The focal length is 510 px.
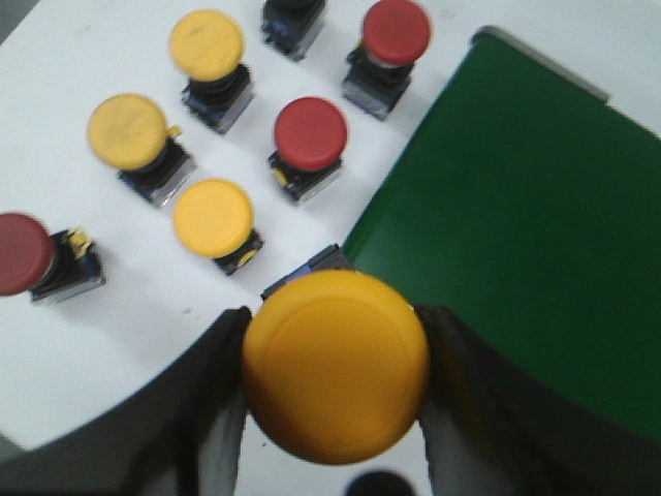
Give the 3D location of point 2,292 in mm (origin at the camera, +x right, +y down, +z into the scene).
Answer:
(-148, 30, 231)

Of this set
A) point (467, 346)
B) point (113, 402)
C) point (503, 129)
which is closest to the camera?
point (467, 346)

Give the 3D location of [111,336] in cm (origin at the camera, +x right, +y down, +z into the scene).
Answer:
(-12.9, 6.4, 30.1)

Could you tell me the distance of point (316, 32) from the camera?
34.3 cm

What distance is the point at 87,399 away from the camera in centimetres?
29.3

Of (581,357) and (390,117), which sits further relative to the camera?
(390,117)

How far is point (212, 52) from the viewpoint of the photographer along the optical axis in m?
0.263

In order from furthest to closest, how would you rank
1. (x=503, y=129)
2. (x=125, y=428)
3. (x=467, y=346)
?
(x=503, y=129) > (x=467, y=346) > (x=125, y=428)

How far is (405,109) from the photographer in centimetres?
34.5

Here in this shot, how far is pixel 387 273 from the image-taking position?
0.252 metres

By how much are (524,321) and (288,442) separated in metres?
0.185

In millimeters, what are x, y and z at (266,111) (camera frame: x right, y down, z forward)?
(-43, -77, 337)

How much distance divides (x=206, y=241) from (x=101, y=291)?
0.105m

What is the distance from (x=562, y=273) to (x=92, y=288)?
0.263 m

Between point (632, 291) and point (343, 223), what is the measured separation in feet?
0.535

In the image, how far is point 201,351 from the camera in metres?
0.089

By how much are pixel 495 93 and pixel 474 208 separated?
65 millimetres

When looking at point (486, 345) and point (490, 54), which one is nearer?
point (486, 345)

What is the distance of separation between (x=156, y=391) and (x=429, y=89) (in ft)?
1.020

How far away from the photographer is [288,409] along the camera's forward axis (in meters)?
0.100

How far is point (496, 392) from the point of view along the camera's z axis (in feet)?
0.249

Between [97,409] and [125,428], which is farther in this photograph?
[97,409]

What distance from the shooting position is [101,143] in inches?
9.75
